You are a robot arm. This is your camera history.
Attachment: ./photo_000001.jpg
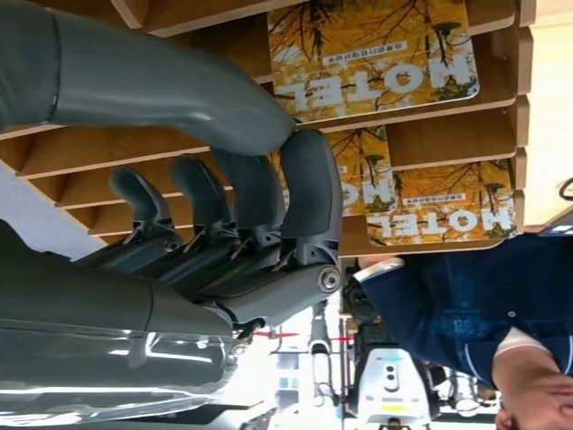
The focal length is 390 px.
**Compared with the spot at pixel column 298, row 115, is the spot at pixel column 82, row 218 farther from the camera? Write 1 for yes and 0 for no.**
1

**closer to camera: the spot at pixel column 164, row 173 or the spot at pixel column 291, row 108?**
spot at pixel column 291, row 108

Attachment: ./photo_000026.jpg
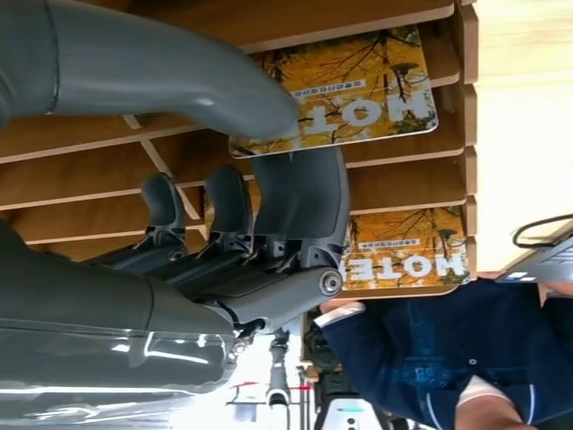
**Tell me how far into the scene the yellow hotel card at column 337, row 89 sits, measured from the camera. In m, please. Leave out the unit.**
0.119

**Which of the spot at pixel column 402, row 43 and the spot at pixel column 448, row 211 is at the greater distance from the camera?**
spot at pixel column 448, row 211

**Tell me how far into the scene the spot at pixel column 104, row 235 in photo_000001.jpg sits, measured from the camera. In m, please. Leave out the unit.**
0.217

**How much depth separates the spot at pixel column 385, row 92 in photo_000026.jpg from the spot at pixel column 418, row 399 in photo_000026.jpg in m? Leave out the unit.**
0.657

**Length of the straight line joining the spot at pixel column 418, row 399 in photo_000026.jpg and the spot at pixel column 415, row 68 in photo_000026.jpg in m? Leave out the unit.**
0.812

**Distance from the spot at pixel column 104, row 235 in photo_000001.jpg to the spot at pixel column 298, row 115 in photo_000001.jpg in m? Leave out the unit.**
0.147

